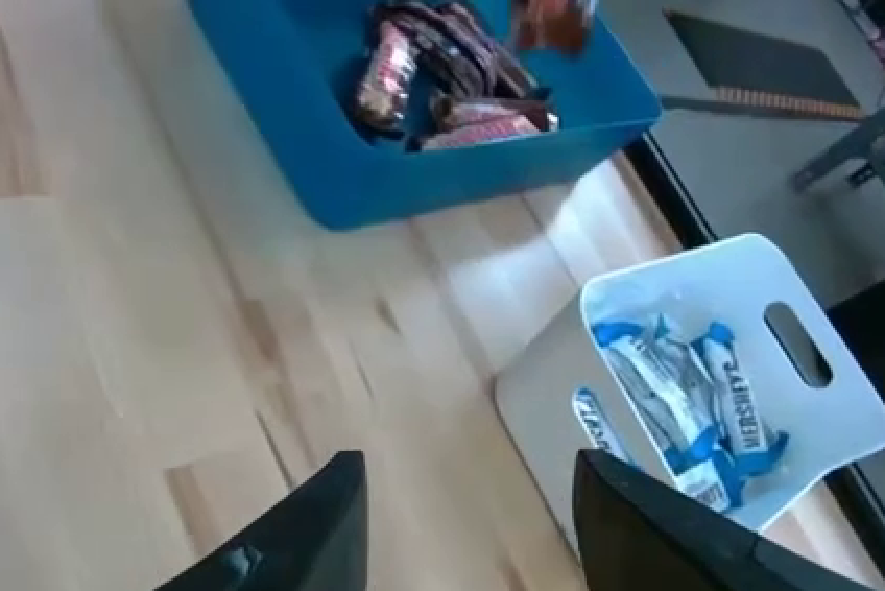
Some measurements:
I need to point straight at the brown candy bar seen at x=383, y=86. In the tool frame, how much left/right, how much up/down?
Move 36 mm left and 73 mm up.
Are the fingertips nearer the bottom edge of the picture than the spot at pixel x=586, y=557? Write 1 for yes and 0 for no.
0.
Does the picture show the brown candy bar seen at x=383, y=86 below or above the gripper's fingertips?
In the picture, the brown candy bar seen at x=383, y=86 is above the gripper's fingertips.
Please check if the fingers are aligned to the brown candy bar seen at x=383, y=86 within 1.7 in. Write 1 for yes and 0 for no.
0
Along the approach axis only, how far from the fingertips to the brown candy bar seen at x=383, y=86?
About 322 mm, forward only.
